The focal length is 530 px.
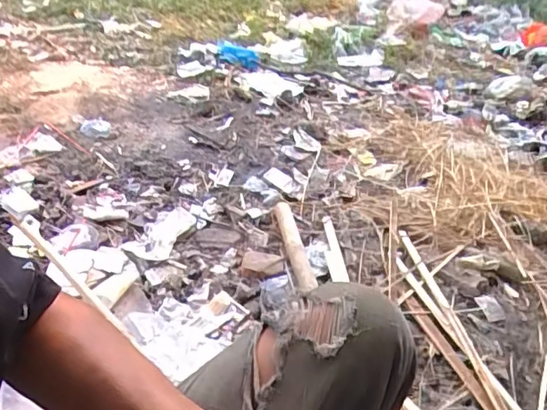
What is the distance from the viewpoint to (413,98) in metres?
1.98

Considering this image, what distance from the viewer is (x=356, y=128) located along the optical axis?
1740mm

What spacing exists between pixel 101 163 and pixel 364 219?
2.442 feet

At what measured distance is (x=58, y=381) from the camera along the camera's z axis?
0.39 m

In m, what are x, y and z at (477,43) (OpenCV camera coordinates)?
(0.923, -0.734, 2.418)

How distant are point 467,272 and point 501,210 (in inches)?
10.67

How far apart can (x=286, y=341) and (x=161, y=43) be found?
6.314 ft

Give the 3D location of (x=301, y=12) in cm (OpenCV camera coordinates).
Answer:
(12.5, -85.8, 238.1)

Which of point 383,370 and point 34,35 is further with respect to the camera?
point 34,35

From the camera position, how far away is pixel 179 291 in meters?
1.18

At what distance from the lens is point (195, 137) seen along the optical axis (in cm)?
162.7

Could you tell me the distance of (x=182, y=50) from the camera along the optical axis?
6.764 feet

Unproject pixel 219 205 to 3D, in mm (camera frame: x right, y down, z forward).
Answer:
(-143, 1, 1411)

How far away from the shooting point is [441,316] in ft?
3.68

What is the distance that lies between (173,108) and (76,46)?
59.6 centimetres

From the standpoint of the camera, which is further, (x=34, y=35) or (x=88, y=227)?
(x=34, y=35)

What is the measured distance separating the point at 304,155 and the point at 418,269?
21.57 inches

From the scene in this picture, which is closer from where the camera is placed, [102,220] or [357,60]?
[102,220]

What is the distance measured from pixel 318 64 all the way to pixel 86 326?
1.86 m

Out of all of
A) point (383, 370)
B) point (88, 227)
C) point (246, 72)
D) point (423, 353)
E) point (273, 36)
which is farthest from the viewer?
point (273, 36)

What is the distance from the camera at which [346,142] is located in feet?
5.60

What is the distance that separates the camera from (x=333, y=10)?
257.5 centimetres

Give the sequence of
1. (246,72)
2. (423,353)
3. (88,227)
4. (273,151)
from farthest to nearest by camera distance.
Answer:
(246,72) > (273,151) > (88,227) > (423,353)
